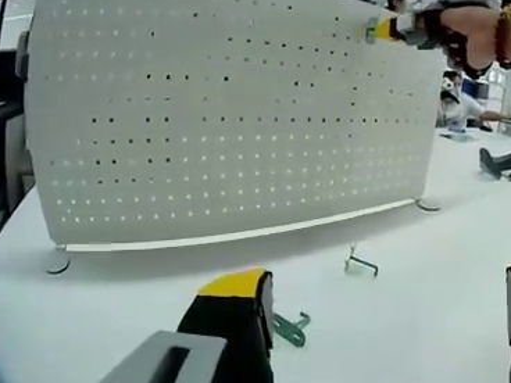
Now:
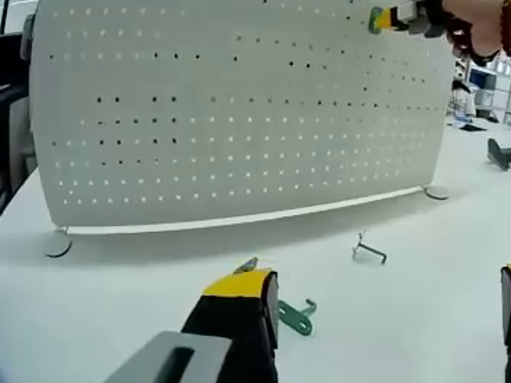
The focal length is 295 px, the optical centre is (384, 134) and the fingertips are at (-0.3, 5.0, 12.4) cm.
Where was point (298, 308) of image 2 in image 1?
[292, 320]
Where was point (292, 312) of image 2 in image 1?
[286, 324]
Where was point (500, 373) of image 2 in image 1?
[504, 374]
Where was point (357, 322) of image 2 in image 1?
[350, 333]
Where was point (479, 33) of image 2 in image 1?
[474, 46]
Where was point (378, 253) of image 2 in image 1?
[370, 265]
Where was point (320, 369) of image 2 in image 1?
[314, 378]
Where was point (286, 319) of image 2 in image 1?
[280, 331]
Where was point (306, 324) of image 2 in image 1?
[299, 335]
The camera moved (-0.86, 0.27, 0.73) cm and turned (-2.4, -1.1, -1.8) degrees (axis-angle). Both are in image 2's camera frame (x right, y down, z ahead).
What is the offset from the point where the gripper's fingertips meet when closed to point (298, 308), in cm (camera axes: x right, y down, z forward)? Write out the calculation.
Same point in image 1: (292, 320)
Lens distortion: too large to triangulate
Estimated depth ≈ 25.3 cm
Right of the camera ≈ -8.8 cm
Down from the camera ≈ 17.7 cm
From the fingertips = (right, down, depth) - fingertips = (-8.8, 17.7, 25.3) - (-0.3, 5.0, 12.4) = (-8.5, 12.7, 12.9) cm
Is that point where the fingertips would close? no
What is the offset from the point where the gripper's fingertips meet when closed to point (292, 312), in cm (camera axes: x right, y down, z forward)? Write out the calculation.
Same point in image 1: (286, 324)
Lens distortion: too large to triangulate
Estimated depth ≈ 22.5 cm
Right of the camera ≈ -8.5 cm
Down from the camera ≈ 16.4 cm
From the fingertips = (right, down, depth) - fingertips = (-8.5, 16.4, 22.5) - (-0.3, 5.0, 12.4) = (-8.2, 11.4, 10.1) cm
Is that point where the fingertips would close? no
